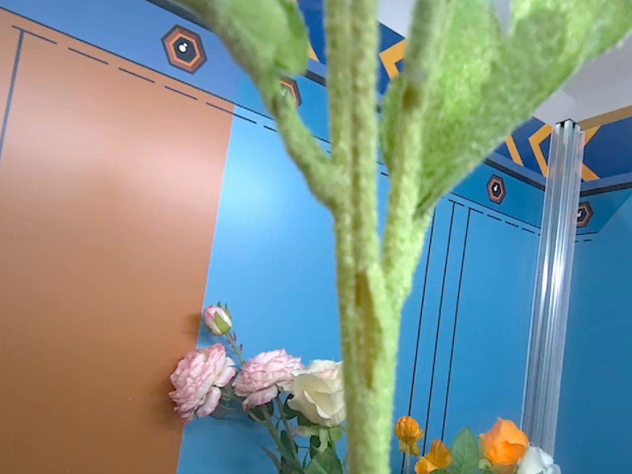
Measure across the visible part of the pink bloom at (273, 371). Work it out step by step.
Physical size ≈ 7.0 cm
Edge pixels: (237, 394), (296, 357)
Size in pixels = √((296 − 237)² + (394 − 357)²) = 70 px
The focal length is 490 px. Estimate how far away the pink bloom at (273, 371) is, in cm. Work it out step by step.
Depth = focal length × physical size ÷ size in pixels = 490 × 7.0 ÷ 70 = 49.0 cm
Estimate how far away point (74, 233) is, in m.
0.477
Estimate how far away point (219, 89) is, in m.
0.555
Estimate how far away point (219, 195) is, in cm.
55.7
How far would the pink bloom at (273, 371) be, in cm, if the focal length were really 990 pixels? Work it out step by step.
Depth = focal length × physical size ÷ size in pixels = 990 × 7.0 ÷ 70 = 99.0 cm
